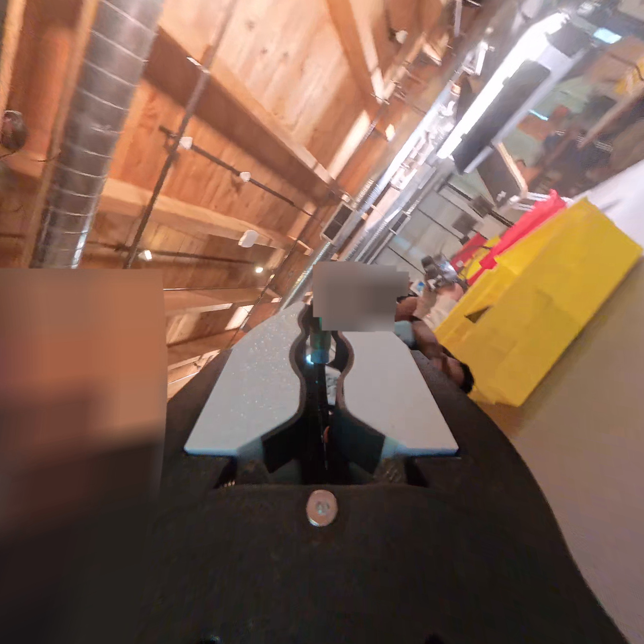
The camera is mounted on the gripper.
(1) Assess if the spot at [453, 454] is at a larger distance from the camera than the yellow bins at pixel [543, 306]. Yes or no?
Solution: No
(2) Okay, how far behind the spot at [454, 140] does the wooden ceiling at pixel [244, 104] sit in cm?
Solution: 164.2
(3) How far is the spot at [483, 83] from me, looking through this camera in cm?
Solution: 59.7
